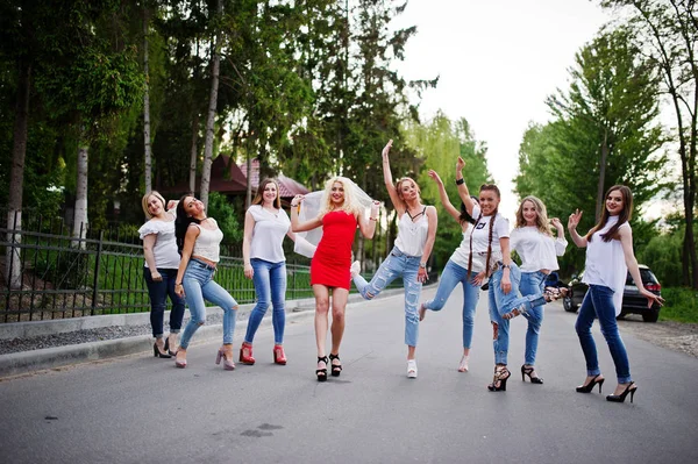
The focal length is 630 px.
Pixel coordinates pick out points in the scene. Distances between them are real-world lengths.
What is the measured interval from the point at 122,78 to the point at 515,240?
27.8 ft

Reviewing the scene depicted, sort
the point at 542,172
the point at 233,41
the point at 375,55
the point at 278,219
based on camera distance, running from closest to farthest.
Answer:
the point at 278,219
the point at 233,41
the point at 375,55
the point at 542,172

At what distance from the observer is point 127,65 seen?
1202 cm

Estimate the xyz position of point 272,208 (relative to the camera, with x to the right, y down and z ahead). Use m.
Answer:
(-0.91, -0.28, 7.49)

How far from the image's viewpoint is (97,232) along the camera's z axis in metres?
10.4

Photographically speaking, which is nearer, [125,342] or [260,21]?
[125,342]

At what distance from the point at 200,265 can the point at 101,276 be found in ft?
13.6

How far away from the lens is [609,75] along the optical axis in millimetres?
34312

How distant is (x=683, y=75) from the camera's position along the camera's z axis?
25.3 metres

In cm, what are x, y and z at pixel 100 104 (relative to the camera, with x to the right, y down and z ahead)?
(-467, -240, 1181)

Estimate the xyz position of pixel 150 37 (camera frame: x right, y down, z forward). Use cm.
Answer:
(-623, -610, 1975)

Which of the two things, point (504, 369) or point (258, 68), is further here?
point (258, 68)

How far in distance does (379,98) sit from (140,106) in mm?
21292

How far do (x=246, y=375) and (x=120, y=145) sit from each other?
20987mm

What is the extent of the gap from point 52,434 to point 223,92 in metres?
20.4

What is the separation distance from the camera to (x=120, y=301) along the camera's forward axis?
34.9 feet

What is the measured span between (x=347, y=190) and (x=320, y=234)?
1.35 metres

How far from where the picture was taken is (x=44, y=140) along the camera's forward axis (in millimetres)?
23250

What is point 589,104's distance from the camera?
3578cm

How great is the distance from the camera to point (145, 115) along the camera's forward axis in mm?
21891

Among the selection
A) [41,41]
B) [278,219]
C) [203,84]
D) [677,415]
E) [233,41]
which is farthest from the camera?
[203,84]

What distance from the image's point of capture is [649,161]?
34531 millimetres

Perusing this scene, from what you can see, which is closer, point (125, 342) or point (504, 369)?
point (504, 369)
